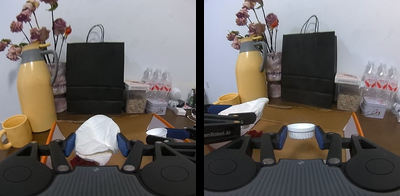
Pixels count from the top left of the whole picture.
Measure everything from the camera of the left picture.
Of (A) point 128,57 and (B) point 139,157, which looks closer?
(B) point 139,157

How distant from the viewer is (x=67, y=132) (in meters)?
0.32

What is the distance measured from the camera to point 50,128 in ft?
1.24

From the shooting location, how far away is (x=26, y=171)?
0.145ft

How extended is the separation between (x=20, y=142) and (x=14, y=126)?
0.248ft

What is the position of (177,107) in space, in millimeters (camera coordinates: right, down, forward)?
(500, 47, 579)

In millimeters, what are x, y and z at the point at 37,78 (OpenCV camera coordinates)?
(-192, -67, 320)

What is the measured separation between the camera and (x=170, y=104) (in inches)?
22.95

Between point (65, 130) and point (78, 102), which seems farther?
point (78, 102)

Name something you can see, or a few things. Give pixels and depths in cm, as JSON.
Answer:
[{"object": "black paper bag", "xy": [95, 77], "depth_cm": 46.2}, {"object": "small tin box", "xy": [156, 106], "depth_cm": 49.1}, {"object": "crumpled white tissue", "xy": [97, 135], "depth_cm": 12.7}, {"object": "yellow mug", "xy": [15, 131], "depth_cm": 25.3}, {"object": "yellow thermos jug", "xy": [36, 93], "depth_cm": 32.4}, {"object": "plain white wall", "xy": [149, 37], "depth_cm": 53.7}]

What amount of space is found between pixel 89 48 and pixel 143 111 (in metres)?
0.38

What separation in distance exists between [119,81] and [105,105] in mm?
123

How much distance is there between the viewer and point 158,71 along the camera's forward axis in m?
0.56

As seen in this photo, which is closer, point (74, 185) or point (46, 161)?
point (74, 185)

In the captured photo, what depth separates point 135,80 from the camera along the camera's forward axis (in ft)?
2.00

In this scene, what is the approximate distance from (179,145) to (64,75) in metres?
0.47

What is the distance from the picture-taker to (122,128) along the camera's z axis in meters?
0.35

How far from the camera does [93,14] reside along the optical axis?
491 mm
